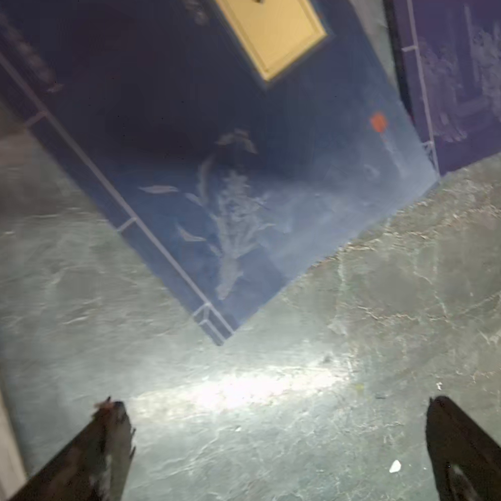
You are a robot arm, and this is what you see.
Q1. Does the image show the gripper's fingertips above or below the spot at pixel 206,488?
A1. above

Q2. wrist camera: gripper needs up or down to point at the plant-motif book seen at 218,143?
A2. up

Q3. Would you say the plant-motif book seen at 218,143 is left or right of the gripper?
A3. left

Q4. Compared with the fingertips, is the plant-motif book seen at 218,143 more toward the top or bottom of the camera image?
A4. top

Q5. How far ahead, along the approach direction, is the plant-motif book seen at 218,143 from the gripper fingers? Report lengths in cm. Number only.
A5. 8.7

